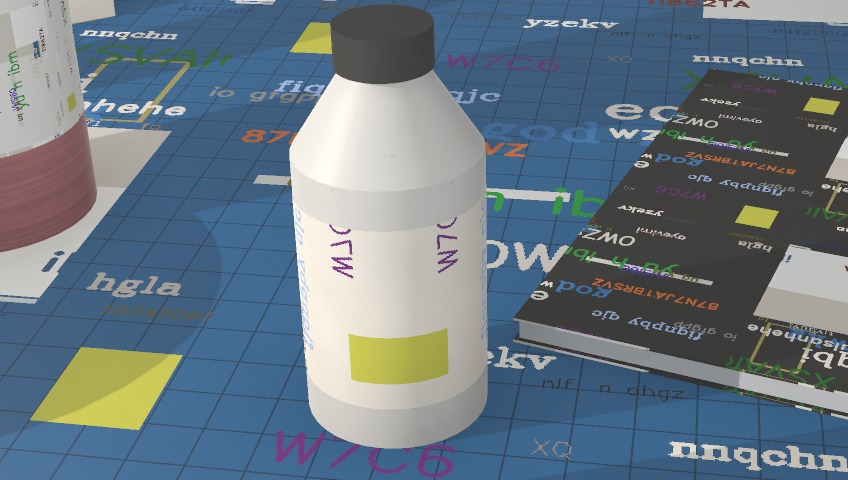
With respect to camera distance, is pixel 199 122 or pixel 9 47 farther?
pixel 199 122

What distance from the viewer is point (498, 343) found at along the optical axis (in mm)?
508

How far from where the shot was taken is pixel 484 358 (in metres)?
0.466

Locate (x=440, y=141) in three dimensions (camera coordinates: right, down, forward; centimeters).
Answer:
(0.5, -2.8, 41.9)

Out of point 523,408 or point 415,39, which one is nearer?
point 415,39

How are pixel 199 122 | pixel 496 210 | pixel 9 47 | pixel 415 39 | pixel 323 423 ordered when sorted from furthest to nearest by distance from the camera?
pixel 199 122, pixel 496 210, pixel 9 47, pixel 323 423, pixel 415 39

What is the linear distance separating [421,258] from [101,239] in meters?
0.203

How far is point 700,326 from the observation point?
49.5cm

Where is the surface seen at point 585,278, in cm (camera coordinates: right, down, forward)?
(5.8, 1.4, 52.6)

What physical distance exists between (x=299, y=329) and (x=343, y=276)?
0.094 m

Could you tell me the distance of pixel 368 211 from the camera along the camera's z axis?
0.416m

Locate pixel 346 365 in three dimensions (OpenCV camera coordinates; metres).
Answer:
(-0.024, 0.038, 0.446)

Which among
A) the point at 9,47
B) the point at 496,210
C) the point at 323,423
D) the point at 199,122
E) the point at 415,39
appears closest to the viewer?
the point at 415,39

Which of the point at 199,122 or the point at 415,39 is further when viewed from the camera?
the point at 199,122

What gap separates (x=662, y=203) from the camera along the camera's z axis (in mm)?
575

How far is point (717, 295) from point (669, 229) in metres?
0.050

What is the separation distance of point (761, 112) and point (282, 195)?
0.217 m

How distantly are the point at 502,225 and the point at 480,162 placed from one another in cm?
15.6

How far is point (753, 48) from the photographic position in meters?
0.743

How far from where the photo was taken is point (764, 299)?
0.510m

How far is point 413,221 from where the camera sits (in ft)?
1.373

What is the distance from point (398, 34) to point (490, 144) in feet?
0.800

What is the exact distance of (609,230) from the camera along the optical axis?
55.7 centimetres
